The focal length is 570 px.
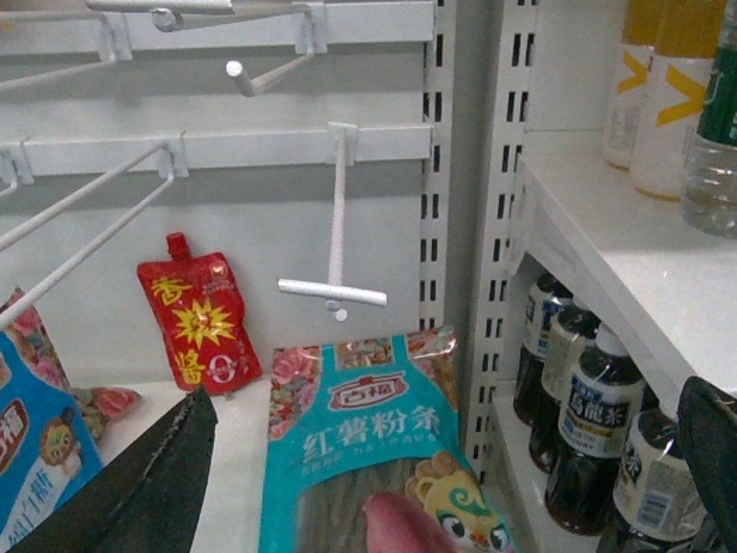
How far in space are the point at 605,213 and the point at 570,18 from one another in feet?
0.638

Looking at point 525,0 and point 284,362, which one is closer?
point 525,0

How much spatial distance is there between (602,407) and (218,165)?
0.379m

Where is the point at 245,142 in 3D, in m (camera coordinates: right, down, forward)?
(-0.106, -0.115, 0.493)

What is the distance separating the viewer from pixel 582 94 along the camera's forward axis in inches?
20.35

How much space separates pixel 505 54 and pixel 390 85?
10.7 cm

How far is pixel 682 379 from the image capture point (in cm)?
25.9

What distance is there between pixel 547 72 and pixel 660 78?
5.16 inches

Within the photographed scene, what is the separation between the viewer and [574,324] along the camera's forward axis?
0.497 meters

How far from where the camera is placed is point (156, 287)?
571 millimetres

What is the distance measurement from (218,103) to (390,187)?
0.570ft

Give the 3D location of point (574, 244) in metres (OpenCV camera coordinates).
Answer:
(0.146, -0.023, 0.394)

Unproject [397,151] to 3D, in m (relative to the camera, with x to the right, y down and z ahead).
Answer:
(0.026, -0.112, 0.509)

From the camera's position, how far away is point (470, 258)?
62.8 centimetres

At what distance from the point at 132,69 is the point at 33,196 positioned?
15.7 cm

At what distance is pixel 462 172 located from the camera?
57.4 cm

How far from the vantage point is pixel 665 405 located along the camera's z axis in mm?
277

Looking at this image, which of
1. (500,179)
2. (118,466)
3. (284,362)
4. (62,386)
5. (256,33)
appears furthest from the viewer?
(284,362)

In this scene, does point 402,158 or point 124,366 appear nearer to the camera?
point 402,158

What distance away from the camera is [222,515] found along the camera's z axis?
0.480 meters

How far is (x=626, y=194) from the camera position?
17.18 inches

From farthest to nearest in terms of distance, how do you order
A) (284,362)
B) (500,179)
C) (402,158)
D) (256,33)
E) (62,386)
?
(284,362) → (500,179) → (402,158) → (256,33) → (62,386)

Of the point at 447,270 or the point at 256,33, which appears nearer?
the point at 256,33
